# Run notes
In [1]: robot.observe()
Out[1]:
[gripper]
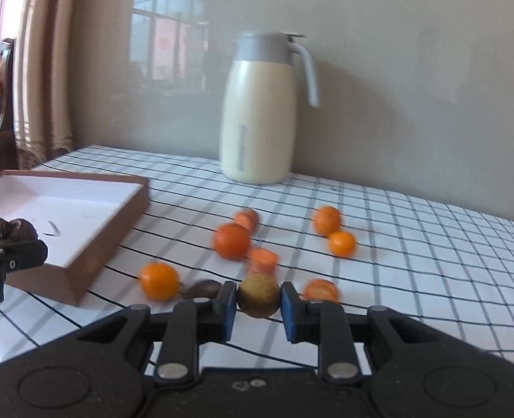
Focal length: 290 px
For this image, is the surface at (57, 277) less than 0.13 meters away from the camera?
no
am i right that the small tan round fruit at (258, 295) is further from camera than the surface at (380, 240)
no
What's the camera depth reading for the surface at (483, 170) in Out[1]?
0.488 meters
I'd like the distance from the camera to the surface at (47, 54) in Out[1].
0.567 meters
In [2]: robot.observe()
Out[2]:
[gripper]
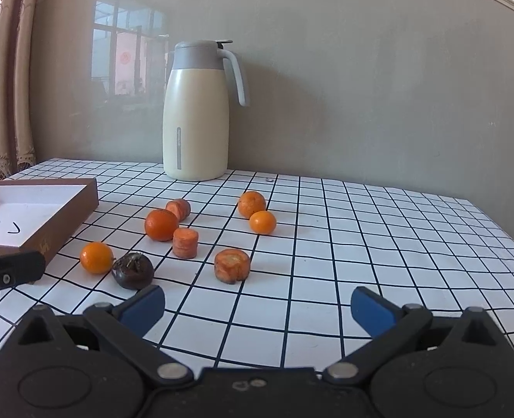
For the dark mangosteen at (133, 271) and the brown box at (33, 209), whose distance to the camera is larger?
the brown box
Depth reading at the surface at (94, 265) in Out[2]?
0.259 meters
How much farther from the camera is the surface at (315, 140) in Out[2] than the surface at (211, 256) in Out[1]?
0.293 meters
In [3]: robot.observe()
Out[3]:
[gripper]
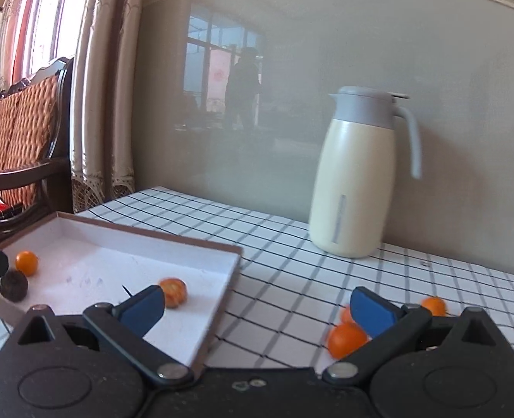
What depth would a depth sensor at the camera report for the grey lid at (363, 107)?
0.398 meters
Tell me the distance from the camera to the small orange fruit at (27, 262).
0.300 meters
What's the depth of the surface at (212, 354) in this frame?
0.254 meters
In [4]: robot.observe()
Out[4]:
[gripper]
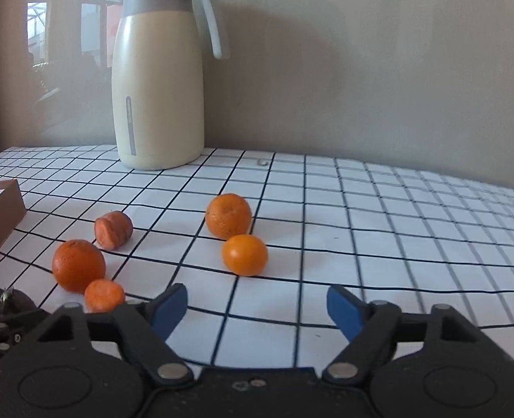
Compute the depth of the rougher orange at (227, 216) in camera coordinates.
0.237 meters
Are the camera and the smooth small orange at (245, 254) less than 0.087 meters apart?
no
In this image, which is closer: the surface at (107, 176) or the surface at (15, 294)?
the surface at (15, 294)
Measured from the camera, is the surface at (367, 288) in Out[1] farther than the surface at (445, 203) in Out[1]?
no
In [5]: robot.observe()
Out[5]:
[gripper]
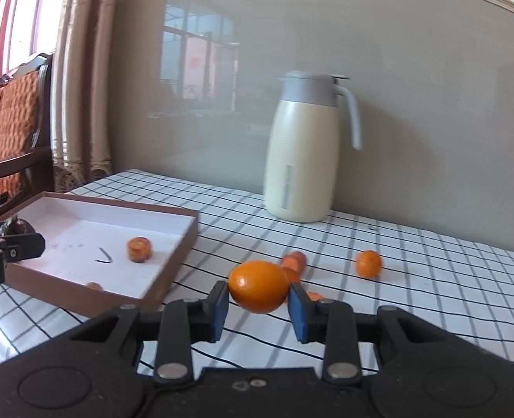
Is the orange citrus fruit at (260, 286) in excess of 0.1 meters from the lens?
yes
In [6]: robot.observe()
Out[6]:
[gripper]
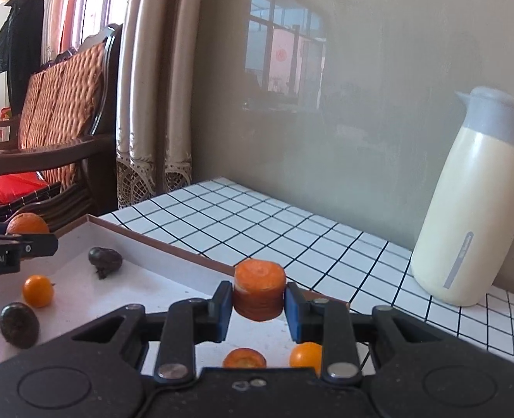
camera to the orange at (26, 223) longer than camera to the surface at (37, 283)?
no
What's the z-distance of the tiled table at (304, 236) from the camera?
0.443 meters
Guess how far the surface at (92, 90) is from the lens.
0.679 meters
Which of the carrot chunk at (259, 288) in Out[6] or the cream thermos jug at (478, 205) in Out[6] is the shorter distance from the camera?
the carrot chunk
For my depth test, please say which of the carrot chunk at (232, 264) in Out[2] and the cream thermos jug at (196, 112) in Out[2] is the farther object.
the cream thermos jug
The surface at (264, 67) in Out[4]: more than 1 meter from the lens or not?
no
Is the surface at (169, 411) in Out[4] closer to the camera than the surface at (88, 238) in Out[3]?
yes
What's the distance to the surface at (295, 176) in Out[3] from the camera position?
0.603 meters
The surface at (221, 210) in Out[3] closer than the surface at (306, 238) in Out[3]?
no
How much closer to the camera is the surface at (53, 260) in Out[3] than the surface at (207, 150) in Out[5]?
0.354 meters
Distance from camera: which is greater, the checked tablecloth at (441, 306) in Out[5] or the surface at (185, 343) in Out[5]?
the checked tablecloth at (441, 306) in Out[5]
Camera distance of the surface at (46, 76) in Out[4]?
0.456 meters
